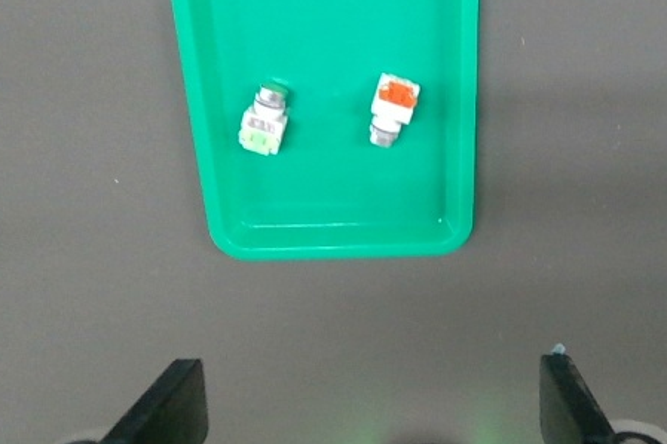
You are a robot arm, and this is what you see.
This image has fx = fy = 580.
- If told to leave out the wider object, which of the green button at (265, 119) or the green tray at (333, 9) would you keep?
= the green button
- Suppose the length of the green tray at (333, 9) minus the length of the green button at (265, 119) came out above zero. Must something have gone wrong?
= no
